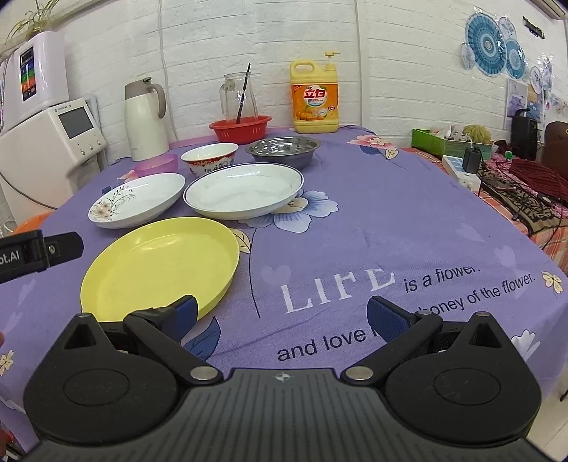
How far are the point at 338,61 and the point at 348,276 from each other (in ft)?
2.701

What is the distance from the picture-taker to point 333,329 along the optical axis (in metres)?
0.190

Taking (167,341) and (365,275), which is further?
(365,275)

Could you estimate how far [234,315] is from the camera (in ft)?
0.688

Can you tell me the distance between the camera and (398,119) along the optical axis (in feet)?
2.908

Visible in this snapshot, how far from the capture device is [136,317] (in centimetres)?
8.0

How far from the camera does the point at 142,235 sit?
1.003 ft

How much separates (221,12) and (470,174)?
35.99 inches

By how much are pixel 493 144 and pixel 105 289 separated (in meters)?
1.255

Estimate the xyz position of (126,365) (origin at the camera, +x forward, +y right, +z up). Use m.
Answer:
(0.051, -0.040, -0.034)

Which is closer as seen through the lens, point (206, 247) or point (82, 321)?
point (82, 321)

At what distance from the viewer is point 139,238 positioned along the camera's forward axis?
0.303 meters

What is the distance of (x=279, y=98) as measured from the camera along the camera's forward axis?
2.674 ft

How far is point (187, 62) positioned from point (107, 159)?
0.473 meters

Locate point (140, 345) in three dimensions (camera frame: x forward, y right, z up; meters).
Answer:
(0.067, -0.044, -0.035)

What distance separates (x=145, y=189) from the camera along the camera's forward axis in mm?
446

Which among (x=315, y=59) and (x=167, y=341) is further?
(x=315, y=59)

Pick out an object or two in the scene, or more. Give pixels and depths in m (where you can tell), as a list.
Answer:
- worktop [373, 231]: 0.297 m
- bowl [209, 156]
- flat plate [159, 263]: 0.276 m
- metal basin [282, 146]: 0.528 m
